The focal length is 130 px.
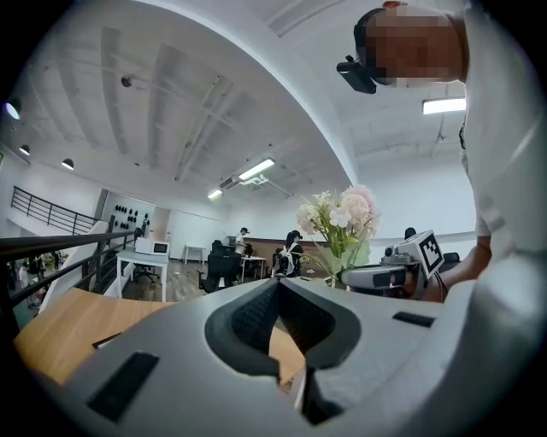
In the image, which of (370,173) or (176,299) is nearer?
(176,299)

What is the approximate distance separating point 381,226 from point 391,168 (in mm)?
1247

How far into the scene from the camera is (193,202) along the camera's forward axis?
16.534 ft

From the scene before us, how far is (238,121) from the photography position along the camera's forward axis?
2082 millimetres

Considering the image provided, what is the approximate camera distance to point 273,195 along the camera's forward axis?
4332 mm

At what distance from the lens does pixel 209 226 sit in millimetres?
5332

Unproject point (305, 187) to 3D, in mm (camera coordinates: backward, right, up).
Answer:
(-3569, 873, 860)

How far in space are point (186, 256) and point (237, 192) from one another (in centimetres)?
314.7

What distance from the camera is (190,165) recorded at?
3.572 m

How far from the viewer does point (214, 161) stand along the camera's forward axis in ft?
11.168

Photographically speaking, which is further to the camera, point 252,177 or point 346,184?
point 252,177

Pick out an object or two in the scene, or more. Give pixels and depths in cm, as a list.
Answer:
- flowers [342,217]: 15.1 cm

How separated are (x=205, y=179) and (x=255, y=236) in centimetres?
293.4

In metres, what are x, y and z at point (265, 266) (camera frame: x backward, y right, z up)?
(-3.961, -0.301, -1.577)

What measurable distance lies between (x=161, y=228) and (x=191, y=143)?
429.6cm

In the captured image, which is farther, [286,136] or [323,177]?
[323,177]

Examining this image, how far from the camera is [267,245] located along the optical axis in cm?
406.8

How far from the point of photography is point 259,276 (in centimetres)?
405.8
